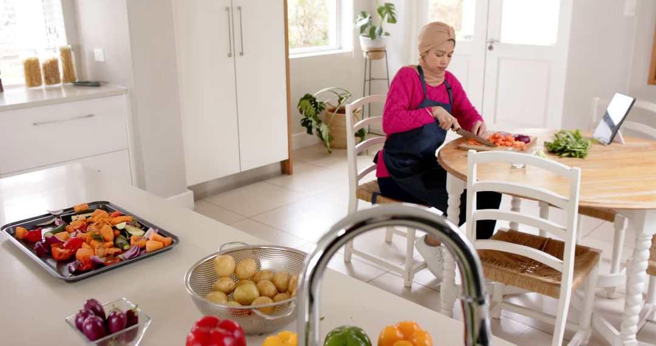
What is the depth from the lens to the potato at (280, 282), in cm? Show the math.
Edge pixels: (281, 270), (281, 292)
Real size parallel to the image plane: about 4.2 cm
Size in pixels = 292 - 270 = 22 px
Focal length: about 590 px
Depth = focal length * real size / size in pixels = 590 * 4.2 / 22 = 112.6 cm
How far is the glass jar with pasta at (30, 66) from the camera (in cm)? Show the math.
Edge pixels: (28, 49), (35, 86)
Real size parallel to the image plane: about 22.1 cm
Size in pixels = sqrt((35 - 28)^2 + (86 - 49)^2) = 38 px
Depth = focal length * real size / size in pixels = 590 * 22.1 / 38 = 343.1 cm
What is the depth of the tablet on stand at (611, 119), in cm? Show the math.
Edge pixels: (626, 95), (599, 142)
Real size parallel to the image plane: about 25.4 cm
Size in pixels = sqrt((626 - 599)^2 + (142 - 95)^2) = 54 px
Depth = focal length * real size / size in pixels = 590 * 25.4 / 54 = 277.5 cm
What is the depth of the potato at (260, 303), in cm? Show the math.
Edge pixels: (251, 302), (273, 302)
Real size parallel to the image plane: about 4.0 cm
Size in pixels = 273 - 251 = 22 px
Depth = focal length * real size / size in pixels = 590 * 4.0 / 22 = 107.3 cm
